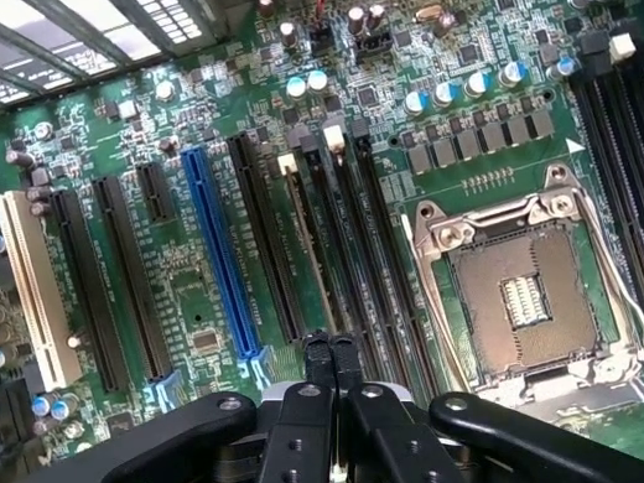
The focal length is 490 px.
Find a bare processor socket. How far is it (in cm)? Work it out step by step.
Location: (522, 299)
Opposite edges: (503, 202), (562, 410)
Size in pixels = sqrt((562 - 503)**2 + (410 - 202)**2) = 216 px
Actual size ~ 8.6 cm
Distance from the camera = focal length * actual size / size in pixels = 490 * 8.6 / 216 = 19.5 cm
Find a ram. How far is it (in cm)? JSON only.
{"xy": [311, 249], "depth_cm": 20.6}
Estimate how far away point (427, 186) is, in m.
0.21
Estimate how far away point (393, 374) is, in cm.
20.2
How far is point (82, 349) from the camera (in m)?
0.22
